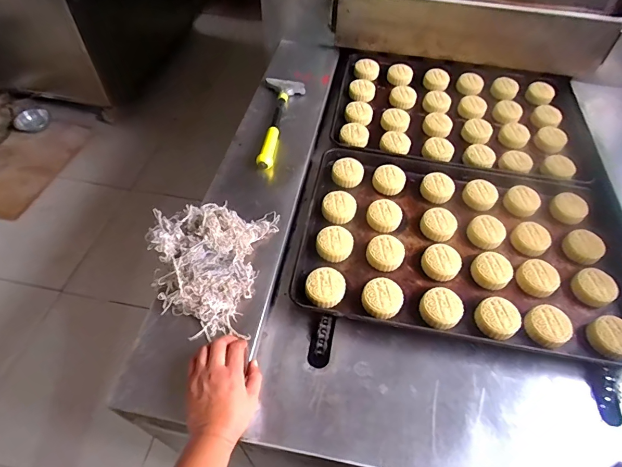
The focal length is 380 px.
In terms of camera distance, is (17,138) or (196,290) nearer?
(196,290)

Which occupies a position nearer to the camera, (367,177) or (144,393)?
(144,393)

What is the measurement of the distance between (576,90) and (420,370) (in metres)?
0.923

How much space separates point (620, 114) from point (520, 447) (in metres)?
0.986

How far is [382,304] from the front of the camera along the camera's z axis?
63.1 cm

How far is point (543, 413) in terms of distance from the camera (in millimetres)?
598

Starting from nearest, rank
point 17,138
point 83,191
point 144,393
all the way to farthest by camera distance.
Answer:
point 144,393 → point 83,191 → point 17,138

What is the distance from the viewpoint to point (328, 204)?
761 millimetres

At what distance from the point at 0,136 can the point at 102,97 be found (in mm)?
608

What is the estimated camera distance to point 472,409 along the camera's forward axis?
0.585 metres

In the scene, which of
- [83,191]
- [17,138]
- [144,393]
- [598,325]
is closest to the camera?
[144,393]

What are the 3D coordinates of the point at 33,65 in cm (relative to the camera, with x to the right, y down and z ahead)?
(-146.8, -88.8, 205.3)

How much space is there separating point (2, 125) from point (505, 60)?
2.472m

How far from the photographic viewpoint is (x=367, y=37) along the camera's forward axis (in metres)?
1.019

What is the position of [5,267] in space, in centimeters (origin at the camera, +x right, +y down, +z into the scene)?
(-129.8, 14.3, 165.0)

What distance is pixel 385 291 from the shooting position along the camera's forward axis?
643 mm

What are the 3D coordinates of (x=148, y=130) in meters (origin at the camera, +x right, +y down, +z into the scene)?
(-0.959, -0.608, 2.274)

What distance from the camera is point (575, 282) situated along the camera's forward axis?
69.8cm

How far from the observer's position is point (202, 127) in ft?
8.041

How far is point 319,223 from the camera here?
30.41 inches

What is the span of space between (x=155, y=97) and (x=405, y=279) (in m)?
2.132

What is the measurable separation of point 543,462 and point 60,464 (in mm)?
1457

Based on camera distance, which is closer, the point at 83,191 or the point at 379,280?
the point at 379,280
